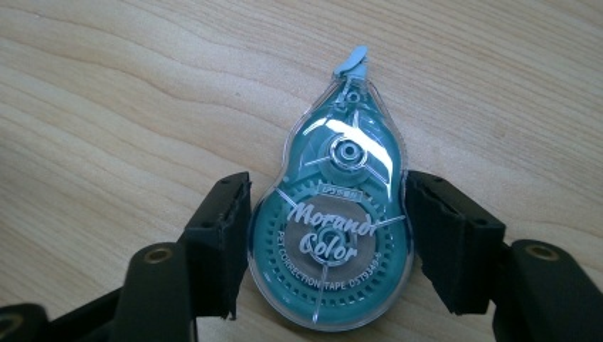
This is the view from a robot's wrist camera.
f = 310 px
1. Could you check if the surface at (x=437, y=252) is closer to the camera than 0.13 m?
Yes
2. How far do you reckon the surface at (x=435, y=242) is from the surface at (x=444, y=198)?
0.011 m
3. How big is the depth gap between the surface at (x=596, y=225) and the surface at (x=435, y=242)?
0.034 m
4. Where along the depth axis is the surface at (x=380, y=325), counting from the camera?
0.102 m
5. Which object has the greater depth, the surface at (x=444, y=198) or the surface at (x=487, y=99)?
The surface at (x=487, y=99)
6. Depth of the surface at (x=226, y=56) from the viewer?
0.124 m
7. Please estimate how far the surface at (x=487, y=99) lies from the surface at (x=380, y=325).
0.093 m
